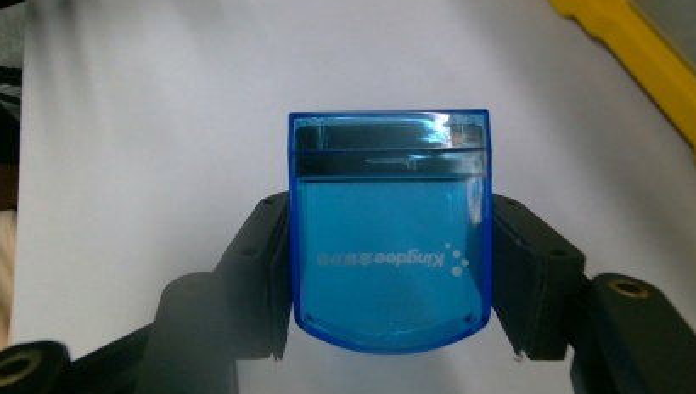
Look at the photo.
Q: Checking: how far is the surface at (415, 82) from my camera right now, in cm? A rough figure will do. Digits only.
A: 22
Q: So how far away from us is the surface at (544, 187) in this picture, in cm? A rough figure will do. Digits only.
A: 19
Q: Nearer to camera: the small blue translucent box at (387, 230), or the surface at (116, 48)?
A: small blue translucent box at (387, 230)
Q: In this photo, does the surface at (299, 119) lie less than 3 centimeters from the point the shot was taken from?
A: No
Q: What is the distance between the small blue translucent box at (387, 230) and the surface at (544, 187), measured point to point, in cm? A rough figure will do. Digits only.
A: 15
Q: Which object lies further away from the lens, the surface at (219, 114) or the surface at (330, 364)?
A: surface at (219, 114)
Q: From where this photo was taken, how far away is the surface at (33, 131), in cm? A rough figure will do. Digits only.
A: 24
